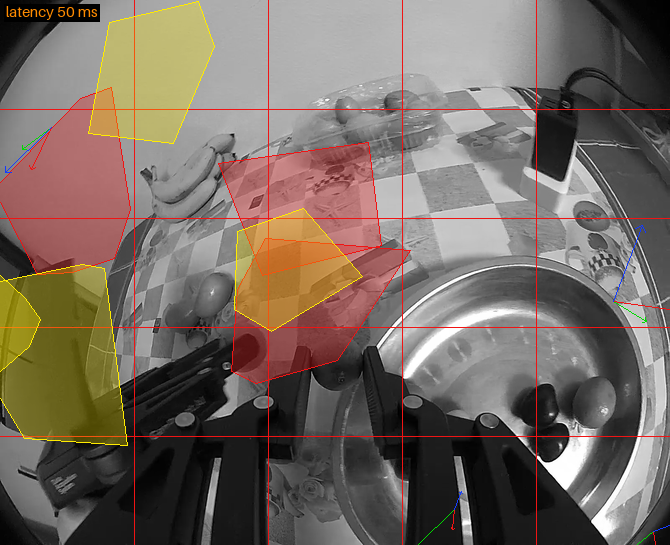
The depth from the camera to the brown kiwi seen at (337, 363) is 109 millimetres.
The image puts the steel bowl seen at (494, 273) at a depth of 146 millimetres.
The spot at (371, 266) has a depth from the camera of 219 millimetres.
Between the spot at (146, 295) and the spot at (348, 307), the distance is 379 millimetres.
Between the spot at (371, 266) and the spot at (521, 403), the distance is 165 millimetres.
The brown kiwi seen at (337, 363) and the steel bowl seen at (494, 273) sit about 119 millimetres from each other.
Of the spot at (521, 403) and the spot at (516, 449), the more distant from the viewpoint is the spot at (521, 403).
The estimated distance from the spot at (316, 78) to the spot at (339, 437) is 450 millimetres.
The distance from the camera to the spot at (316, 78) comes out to 300 millimetres.
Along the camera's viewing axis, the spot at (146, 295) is 369 millimetres out.
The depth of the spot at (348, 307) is 212 millimetres.
